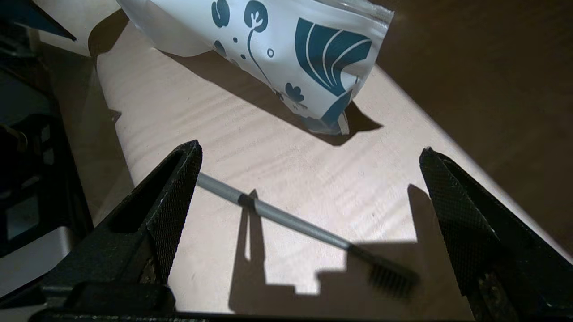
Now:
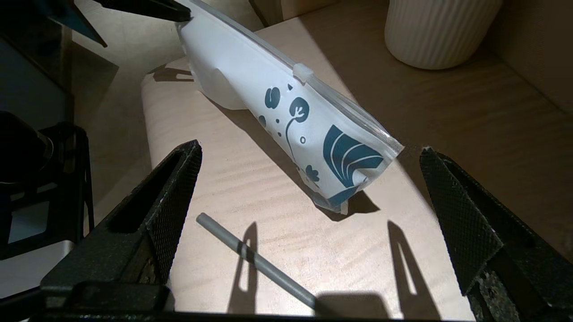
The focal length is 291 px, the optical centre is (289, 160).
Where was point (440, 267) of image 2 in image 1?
hidden
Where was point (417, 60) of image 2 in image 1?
out of view
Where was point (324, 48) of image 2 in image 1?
out of view
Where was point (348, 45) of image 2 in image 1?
out of view
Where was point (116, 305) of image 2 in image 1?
on the gripper
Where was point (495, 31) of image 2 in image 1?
out of view
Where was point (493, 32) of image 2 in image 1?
out of view
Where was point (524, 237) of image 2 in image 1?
on the gripper
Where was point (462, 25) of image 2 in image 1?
out of view
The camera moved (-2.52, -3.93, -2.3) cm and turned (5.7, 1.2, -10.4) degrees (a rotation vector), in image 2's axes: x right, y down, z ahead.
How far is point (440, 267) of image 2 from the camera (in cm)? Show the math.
In image 1: hidden, so can't triangulate
Depth: about 19.6 cm
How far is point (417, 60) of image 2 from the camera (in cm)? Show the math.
In image 1: out of view, so can't triangulate
Depth: about 27.8 cm
